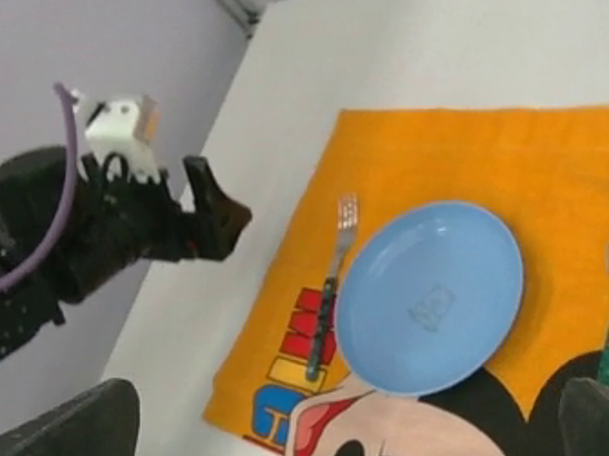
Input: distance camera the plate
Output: approximately 68.4cm
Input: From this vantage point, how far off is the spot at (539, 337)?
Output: approximately 59.7cm
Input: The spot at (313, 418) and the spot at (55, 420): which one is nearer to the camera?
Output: the spot at (55, 420)
